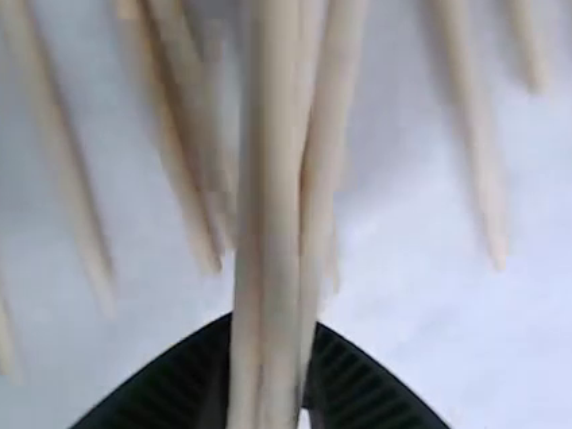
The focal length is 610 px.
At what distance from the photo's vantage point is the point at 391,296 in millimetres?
142

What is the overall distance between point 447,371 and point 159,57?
100 mm

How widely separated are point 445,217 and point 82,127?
7.9 cm

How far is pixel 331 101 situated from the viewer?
0.393 feet

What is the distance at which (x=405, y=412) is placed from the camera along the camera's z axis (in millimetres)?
100

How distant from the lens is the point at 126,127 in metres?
0.129

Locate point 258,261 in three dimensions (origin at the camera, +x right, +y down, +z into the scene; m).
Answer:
(-0.005, 0.009, 0.117)

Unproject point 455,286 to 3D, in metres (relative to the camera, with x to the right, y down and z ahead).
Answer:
(0.039, 0.017, 0.140)

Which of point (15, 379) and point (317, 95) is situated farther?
point (15, 379)

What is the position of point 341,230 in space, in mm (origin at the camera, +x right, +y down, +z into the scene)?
(12, 3, 135)

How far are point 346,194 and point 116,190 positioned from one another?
50 millimetres

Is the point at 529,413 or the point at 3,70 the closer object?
the point at 3,70

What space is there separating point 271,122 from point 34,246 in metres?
0.069

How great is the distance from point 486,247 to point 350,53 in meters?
0.053

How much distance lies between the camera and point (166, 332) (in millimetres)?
151

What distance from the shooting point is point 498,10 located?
0.114 m

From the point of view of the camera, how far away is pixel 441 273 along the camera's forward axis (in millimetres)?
138

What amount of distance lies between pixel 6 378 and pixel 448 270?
0.117m

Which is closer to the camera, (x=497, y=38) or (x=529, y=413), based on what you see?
(x=497, y=38)

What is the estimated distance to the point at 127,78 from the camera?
12.5 cm

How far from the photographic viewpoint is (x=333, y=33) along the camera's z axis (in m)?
0.114
